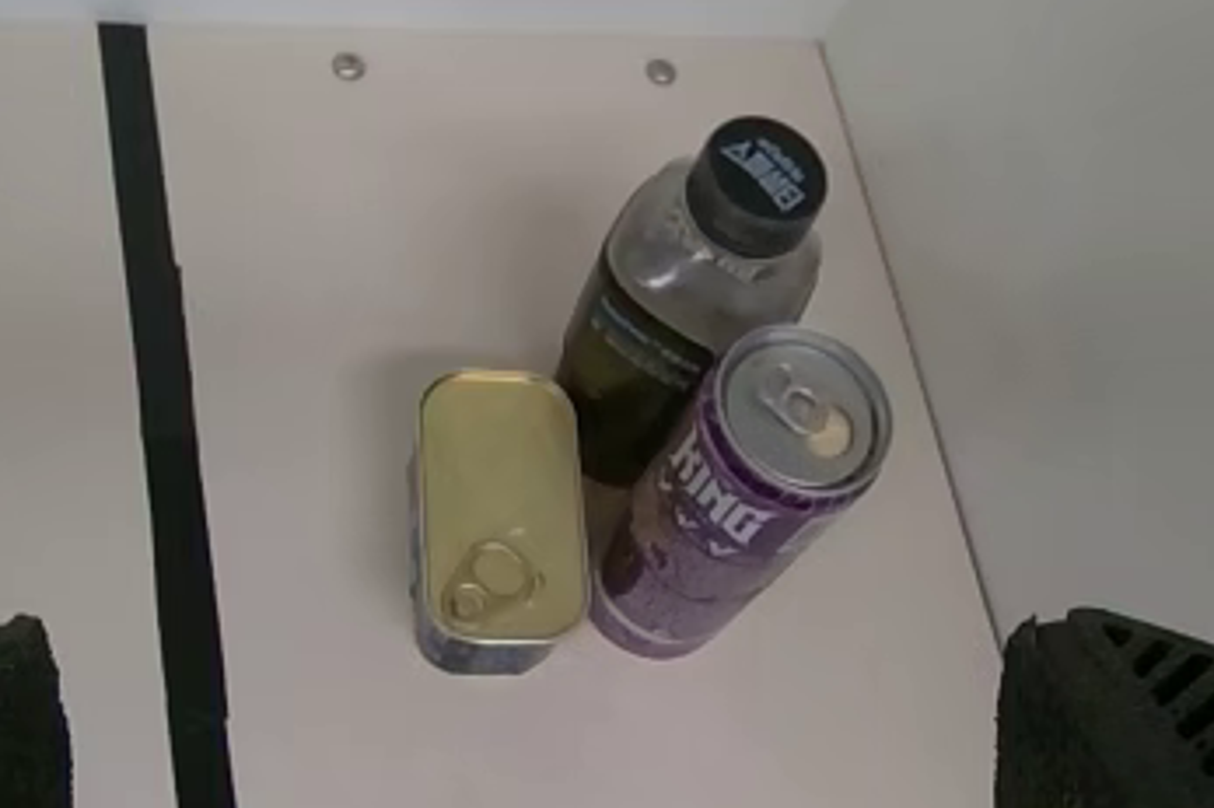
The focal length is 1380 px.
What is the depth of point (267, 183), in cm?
54.5
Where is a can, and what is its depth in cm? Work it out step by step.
Position in the image: (781, 442)
Edges: (667, 447), (802, 548)
Apparent size = √((802 − 667)² + (548 − 447)²) = 169 px
Real size ≈ 5.0 cm
Depth = focal length × real size ÷ apparent size = 1380 × 5.0 ÷ 169 = 40.8 cm
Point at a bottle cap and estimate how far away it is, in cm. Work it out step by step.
Position in the image: (757, 183)
Edges: (725, 249), (786, 127)
Apparent size = √((786 − 725)² + (249 − 127)²) = 136 px
Real size ≈ 4.1 cm
Depth = focal length × real size ÷ apparent size = 1380 × 4.1 ÷ 136 = 41.6 cm
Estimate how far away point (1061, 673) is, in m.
0.102
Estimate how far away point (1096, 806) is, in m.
0.094
